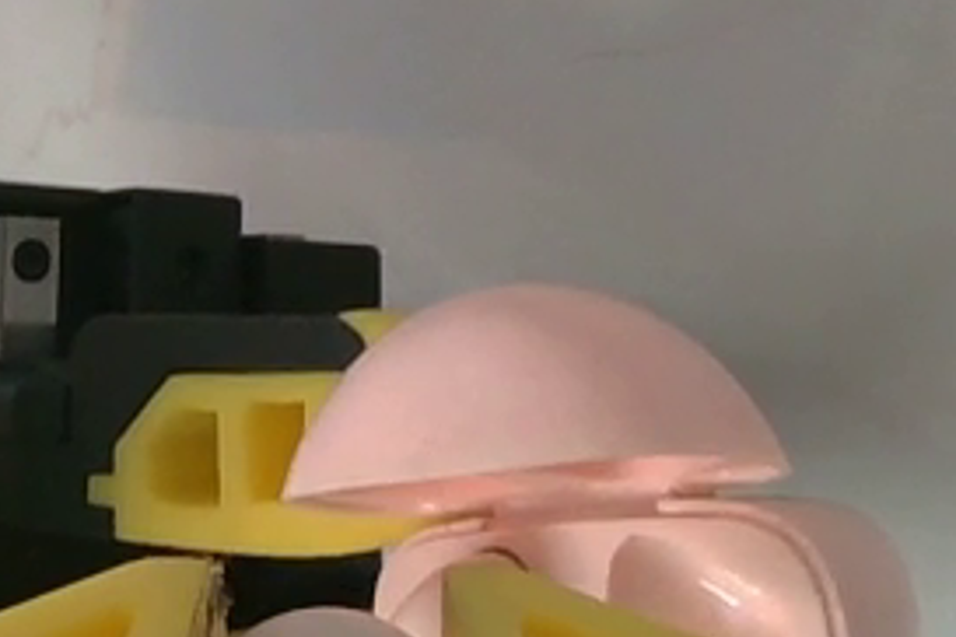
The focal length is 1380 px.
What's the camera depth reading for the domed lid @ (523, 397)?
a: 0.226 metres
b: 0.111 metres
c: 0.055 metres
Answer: b: 0.111 metres
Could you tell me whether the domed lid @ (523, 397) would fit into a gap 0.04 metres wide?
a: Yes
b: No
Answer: a: Yes
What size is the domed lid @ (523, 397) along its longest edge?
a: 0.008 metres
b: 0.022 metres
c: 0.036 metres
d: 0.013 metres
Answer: c: 0.036 metres
